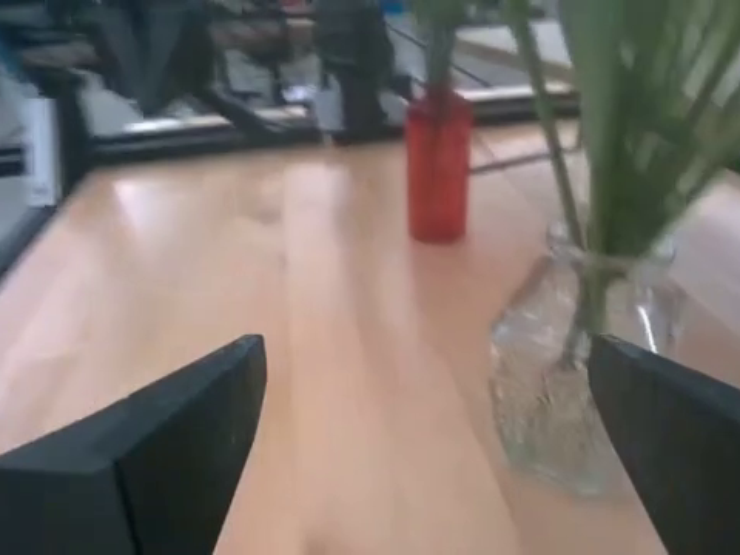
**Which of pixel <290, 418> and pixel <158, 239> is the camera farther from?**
pixel <158, 239>

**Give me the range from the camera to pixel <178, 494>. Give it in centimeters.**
7.0

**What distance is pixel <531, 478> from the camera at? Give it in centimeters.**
24.2

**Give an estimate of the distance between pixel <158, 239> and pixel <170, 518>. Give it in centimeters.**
43.7

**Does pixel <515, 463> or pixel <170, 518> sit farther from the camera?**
pixel <515, 463>

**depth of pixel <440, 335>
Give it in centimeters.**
33.2

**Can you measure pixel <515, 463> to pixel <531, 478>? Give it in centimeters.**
1.0

